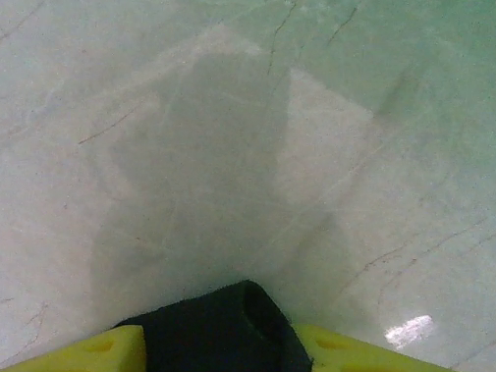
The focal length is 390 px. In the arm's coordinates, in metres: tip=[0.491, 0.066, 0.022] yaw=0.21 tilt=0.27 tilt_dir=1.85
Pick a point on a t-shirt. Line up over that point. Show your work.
T-shirt: at (217, 345)
Going straight down, the gripper lands at: (213, 345)
Offset right in the image ≈ 0.001 m
Offset up in the image ≈ 0.001 m
Image right, in the arm's axes = (cos(yaw), sin(yaw)) = (cos(0.21), sin(0.21)) = (0.978, 0.208)
Image up, in the arm's axes = (-sin(yaw), cos(yaw)) = (-0.208, 0.978)
Move = offset right · image right + offset up · image up = 0.001 · (0.978, 0.208) + 0.001 · (-0.208, 0.978) = (0.001, 0.001) m
New position = tip + move = (0.491, 0.066) + (0.001, 0.001) = (0.492, 0.067) m
Length of the move = √(0.001² + 0.001²) = 0.001 m
Lined up before moving (within 0.02 m)? 0.001 < 0.02, so yes
